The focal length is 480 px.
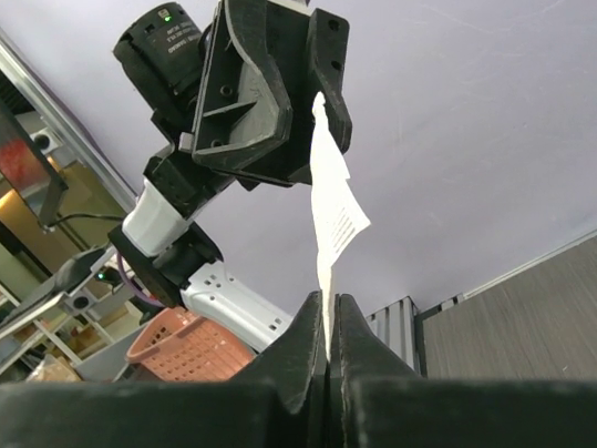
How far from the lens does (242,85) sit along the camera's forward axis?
0.827ft

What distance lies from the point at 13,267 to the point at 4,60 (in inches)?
141.30

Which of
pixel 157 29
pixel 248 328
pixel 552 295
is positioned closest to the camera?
pixel 157 29

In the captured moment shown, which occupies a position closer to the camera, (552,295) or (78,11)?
(552,295)

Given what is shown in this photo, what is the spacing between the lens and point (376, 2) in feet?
2.210

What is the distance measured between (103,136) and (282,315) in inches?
17.99

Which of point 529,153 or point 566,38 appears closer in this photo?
point 566,38

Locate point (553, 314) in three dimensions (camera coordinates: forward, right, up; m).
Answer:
(0.580, 0.325, -0.115)

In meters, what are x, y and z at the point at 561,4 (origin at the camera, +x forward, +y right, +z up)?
(0.629, 0.356, 0.297)

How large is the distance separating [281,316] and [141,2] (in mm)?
495

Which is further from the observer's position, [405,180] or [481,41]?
[405,180]

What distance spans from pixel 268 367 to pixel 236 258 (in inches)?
31.25

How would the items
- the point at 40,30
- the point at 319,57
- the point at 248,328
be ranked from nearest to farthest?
the point at 319,57, the point at 248,328, the point at 40,30

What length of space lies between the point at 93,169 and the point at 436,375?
2.057 ft

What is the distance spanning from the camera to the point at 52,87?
2.606 feet

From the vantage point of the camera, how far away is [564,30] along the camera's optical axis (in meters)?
0.641

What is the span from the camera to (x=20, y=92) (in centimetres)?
79.5

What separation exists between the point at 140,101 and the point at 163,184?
399mm

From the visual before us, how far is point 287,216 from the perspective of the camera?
82.0 centimetres

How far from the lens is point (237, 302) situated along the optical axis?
22.70 inches

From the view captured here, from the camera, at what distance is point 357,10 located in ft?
2.237

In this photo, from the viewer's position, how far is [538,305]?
60.9 cm

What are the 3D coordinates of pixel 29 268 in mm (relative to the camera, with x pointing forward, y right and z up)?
(3920, -2107, -358)
